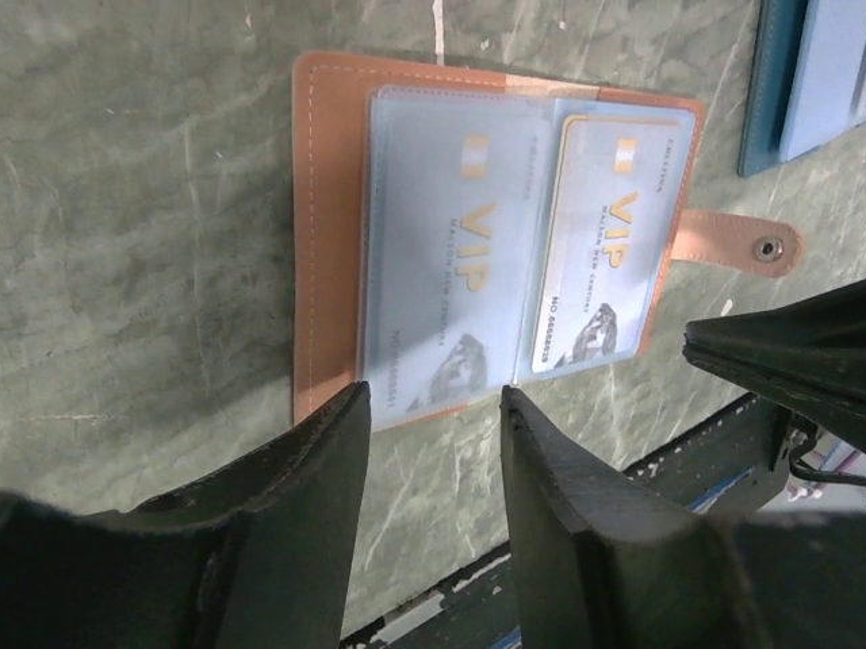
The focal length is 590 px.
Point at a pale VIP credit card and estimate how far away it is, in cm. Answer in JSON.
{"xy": [621, 152], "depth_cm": 19.0}
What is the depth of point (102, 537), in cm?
4.0
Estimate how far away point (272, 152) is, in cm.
13.6
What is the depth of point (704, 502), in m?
0.37
